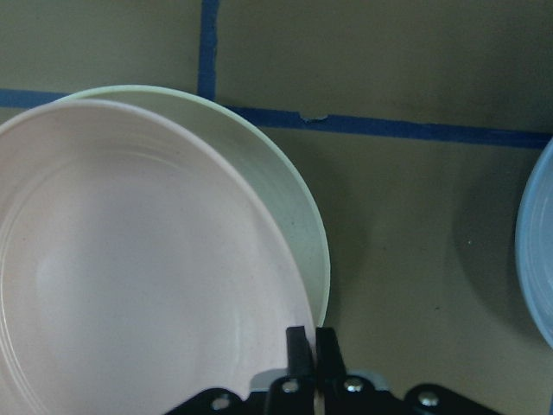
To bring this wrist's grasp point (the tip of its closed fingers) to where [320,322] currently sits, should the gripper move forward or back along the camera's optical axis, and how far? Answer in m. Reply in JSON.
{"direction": "forward", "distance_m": 0.050}

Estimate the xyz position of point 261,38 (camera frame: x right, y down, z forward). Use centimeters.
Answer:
(-1.0, -9.7, 22.7)

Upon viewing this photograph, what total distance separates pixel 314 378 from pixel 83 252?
4.99 inches

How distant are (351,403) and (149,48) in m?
0.206

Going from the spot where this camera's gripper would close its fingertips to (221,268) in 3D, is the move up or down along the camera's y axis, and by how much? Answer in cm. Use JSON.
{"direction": "up", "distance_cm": 3.1}

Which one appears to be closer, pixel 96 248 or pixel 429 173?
pixel 96 248

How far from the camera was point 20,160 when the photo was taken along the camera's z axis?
0.178 m

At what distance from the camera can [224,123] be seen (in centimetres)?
19.5

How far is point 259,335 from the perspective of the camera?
0.179 m

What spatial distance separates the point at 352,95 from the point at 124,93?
0.420 ft

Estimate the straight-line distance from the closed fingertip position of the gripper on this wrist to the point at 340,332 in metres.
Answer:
0.102

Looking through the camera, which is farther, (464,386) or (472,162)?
(464,386)

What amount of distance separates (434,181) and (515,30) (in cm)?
9.9

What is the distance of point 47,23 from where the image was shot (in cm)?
22.1

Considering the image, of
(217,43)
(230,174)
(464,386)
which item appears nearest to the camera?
(230,174)

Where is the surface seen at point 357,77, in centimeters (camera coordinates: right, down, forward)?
(4.6, -7.7, 23.3)

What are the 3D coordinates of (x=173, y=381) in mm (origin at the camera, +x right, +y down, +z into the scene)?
(-51, 84, 195)

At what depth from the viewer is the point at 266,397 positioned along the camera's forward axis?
0.112m

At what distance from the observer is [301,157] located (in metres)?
0.238

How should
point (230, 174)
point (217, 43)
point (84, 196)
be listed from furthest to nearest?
point (217, 43)
point (84, 196)
point (230, 174)

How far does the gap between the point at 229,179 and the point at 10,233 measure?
11.9 centimetres

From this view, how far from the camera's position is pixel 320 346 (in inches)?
5.60

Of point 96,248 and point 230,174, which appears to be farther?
point 96,248

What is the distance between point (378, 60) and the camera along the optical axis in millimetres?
232

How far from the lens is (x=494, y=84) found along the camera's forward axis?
0.779 ft

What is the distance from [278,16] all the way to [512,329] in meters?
0.245

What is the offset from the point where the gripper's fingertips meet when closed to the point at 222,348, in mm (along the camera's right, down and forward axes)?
(-39, 8, 26)
